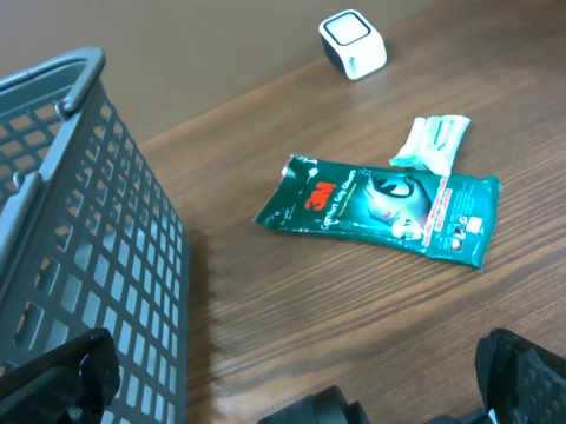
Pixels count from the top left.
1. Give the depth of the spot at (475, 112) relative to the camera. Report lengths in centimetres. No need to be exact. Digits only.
56
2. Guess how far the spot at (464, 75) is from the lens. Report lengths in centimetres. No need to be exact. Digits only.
63
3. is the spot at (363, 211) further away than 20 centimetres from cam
Yes.
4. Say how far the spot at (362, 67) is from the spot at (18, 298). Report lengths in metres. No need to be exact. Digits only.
0.68
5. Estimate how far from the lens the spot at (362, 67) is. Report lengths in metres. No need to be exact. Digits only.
0.73
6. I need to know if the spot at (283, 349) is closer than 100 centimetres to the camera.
Yes.
